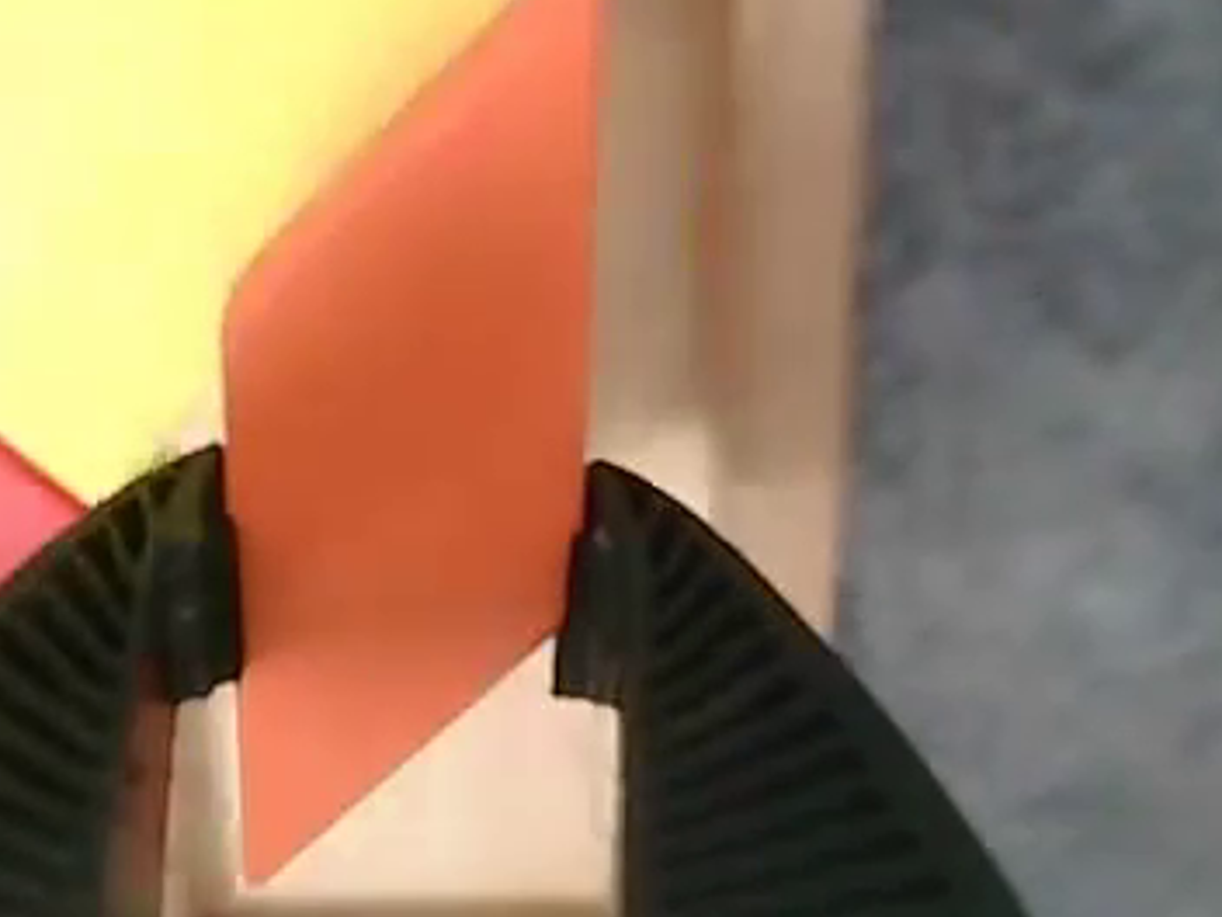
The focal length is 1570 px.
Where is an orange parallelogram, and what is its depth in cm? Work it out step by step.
Pixel: (414, 439)
Edge pixels: (223, 403), (584, 421)
Span in pixels = √((584 - 223)² + (421 - 403)²) = 361 px
Actual span ≈ 2.7 cm
Depth = focal length · actual span / span in pixels = 1570 · 2.7 / 361 = 11.7 cm
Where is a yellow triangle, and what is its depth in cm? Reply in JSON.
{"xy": [19, 161], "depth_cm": 12.9}
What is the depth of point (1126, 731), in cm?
15.5
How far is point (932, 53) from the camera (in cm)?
13.0
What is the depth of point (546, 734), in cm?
15.4
